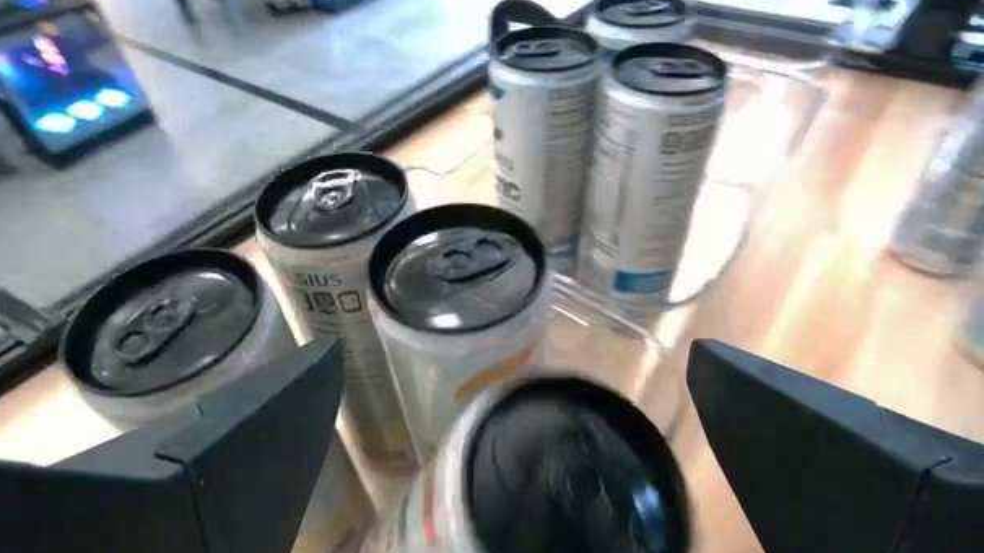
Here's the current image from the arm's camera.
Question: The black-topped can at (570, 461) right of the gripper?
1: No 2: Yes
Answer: 2

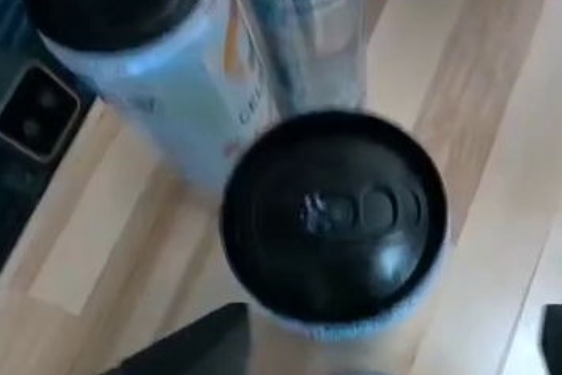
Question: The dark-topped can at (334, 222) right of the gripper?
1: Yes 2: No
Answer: 2

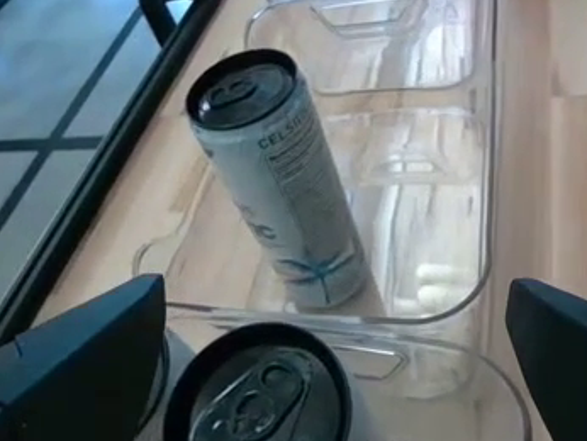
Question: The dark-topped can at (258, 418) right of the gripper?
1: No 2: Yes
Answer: 1

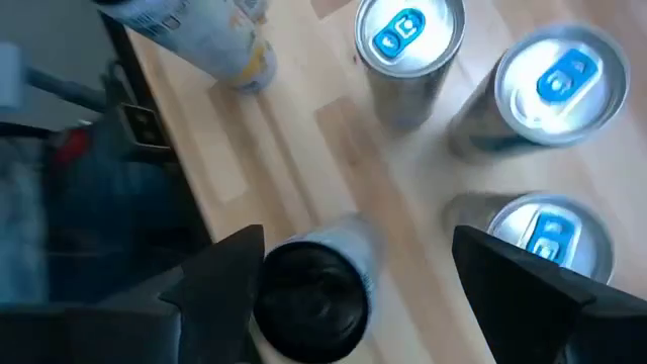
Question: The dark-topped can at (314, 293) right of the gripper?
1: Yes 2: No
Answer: 2

